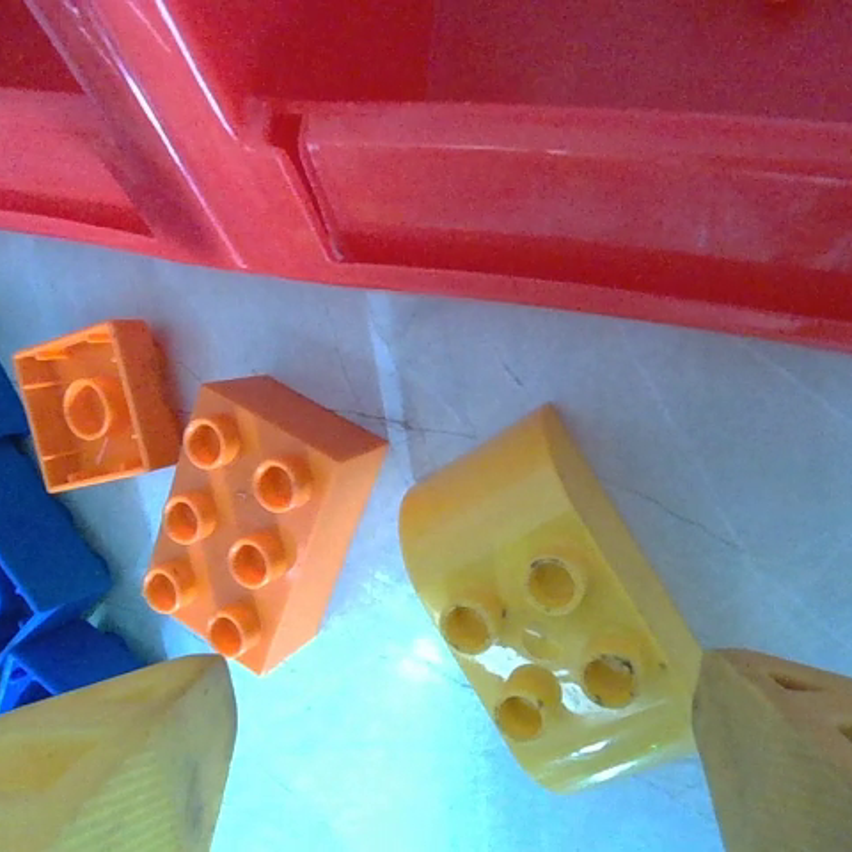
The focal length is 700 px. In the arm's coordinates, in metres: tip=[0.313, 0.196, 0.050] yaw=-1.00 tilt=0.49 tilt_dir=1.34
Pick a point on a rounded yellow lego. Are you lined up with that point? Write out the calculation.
Rounded yellow lego: at (540, 604)
Going straight down, the gripper lands at: (500, 640)
Offset right in the image ~ 0.007 m
Offset up in the image ~ 0.007 m
Image right, in the arm's axes = (cos(yaw), sin(yaw)) = (cos(-1.00), sin(-1.00)) = (0.540, -0.841)
Image up, in the arm's axes = (-sin(yaw), cos(yaw)) = (0.841, 0.540)
Move = offset right * image right + offset up * image up = 0.007 * (0.540, -0.841) + 0.007 * (0.841, 0.540) = (0.010, -0.002) m
New position = tip + move = (0.313, 0.196) + (0.010, -0.002) = (0.323, 0.194) m
Distance to move = sqrt(0.010**2 + (-0.002)**2) = 0.010 m
Lined up (within 0.02 m)? 0.010 < 0.02, so yes
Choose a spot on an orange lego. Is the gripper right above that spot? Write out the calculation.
Orange lego: at (256, 515)
Going straight down, the gripper lands at: (500, 640)
Offset right in the image ~ -0.046 m
Offset up in the image ~ 0.015 m
Image right, in the arm's axes = (cos(yaw), sin(yaw)) = (cos(-1.00), sin(-1.00)) = (0.540, -0.841)
Image up, in the arm's axes = (-sin(yaw), cos(yaw)) = (0.841, 0.540)
Move = offset right * image right + offset up * image up = -0.046 * (0.540, -0.841) + 0.015 * (0.841, 0.540) = (-0.012, 0.047) m
New position = tip + move = (0.313, 0.196) + (-0.012, 0.047) = (0.301, 0.243) m
Distance to move = sqrt((-0.012)**2 + 0.047**2) = 0.049 m
Lined up (within 0.02 m)? 0.049 >= 0.02, so no
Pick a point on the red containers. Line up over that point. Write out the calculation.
Red containers: at (638, 196)
Going straight down, the gripper lands at: (500, 640)
Offset right in the image ~ 0.022 m
Offset up in the image ~ 0.061 m
Image right, in the arm's axes = (cos(yaw), sin(yaw)) = (cos(-1.00), sin(-1.00)) = (0.540, -0.841)
Image up, in the arm's axes = (-sin(yaw), cos(yaw)) = (0.841, 0.540)
Move = offset right * image right + offset up * image up = 0.022 * (0.540, -0.841) + 0.061 * (0.841, 0.540) = (0.063, 0.014) m
New position = tip + move = (0.313, 0.196) + (0.063, 0.014) = (0.376, 0.210) m
Distance to move = sqrt(0.063**2 + 0.014**2) = 0.065 m
Already lined up (within 0.02 m)? 0.065 >= 0.02, so no
